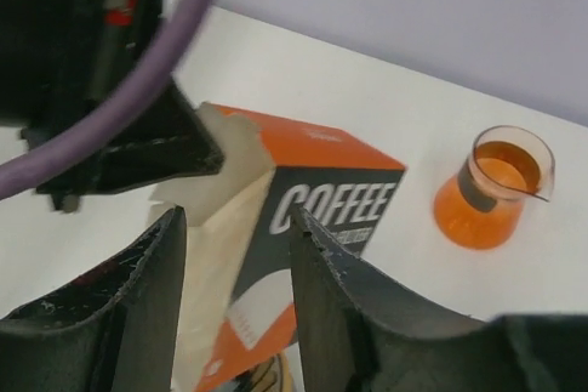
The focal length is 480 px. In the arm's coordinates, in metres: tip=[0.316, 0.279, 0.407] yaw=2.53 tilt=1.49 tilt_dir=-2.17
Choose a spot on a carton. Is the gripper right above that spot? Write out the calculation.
Carton: pixel (332, 208)
Spot straight below the gripper: (261, 333)
Offset right in the picture: about 0.041 m
Offset up in the picture: about 0.055 m
Picture right, in the arm's axes = (cos(yaw), sin(yaw)) = (cos(2.53), sin(2.53)) = (-0.819, 0.574)
Picture up, in the arm's axes = (-sin(yaw), cos(yaw)) = (-0.574, -0.819)
Move = offset right * picture right + offset up * picture up = 0.041 * (-0.819, 0.574) + 0.055 * (-0.574, -0.819) = (-0.065, -0.022) m
Target = tip + move = (0.316, 0.279) + (-0.065, -0.022) = (0.251, 0.257) m
Distance to move = sqrt((-0.065)^2 + (-0.022)^2) = 0.069 m
Lined up (within 0.02 m)? 0.069 >= 0.02, so no
